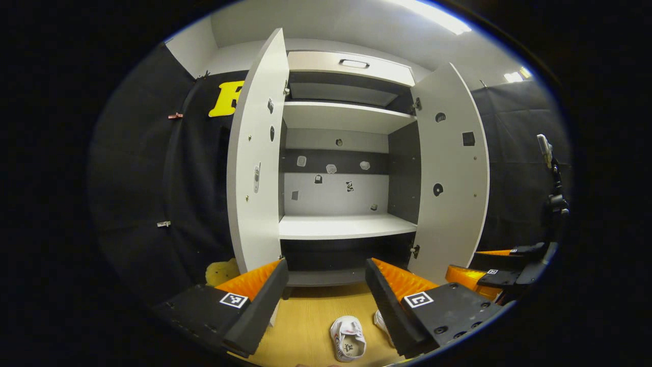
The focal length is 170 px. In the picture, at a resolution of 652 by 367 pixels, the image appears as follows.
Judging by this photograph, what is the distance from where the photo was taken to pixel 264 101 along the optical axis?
249mm

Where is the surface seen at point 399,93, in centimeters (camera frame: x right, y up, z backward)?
(31.5, 45.1, -53.9)

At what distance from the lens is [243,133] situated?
0.622 feet

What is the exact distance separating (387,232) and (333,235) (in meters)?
0.178

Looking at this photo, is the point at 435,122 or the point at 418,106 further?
the point at 418,106

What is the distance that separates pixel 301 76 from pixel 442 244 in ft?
2.583

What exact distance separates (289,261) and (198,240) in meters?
0.600

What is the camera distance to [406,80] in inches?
18.23

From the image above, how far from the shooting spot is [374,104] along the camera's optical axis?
27.37 inches

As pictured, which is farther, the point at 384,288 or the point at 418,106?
the point at 418,106

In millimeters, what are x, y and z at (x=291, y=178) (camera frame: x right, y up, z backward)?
(-151, 37, -705)

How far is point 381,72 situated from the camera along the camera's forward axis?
451 mm

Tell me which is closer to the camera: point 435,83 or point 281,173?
point 435,83

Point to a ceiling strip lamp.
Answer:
(432, 11)

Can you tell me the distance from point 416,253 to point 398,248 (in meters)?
0.135

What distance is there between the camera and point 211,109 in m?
0.693

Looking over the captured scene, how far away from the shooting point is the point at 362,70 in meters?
0.443

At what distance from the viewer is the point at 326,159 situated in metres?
0.724
